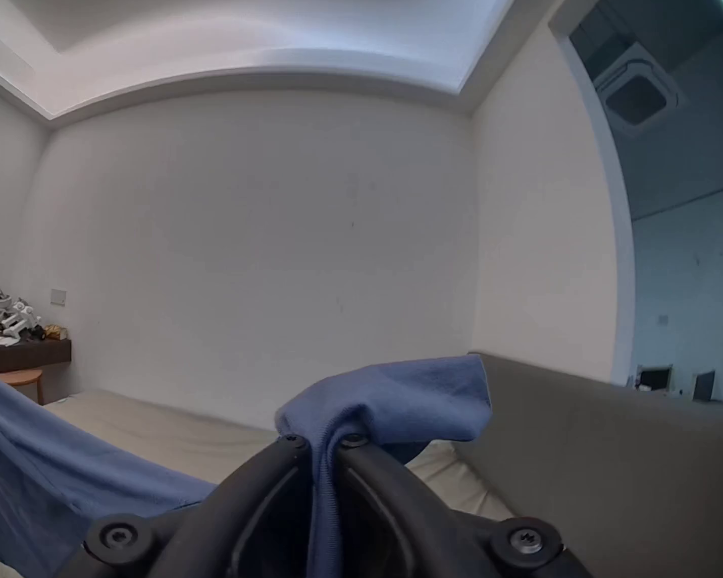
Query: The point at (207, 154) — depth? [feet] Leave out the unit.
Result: 4.3
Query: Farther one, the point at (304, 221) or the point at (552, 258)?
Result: point at (304, 221)
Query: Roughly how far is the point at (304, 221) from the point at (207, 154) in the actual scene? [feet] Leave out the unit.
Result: 2.3
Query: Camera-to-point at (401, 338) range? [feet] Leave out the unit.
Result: 4.4
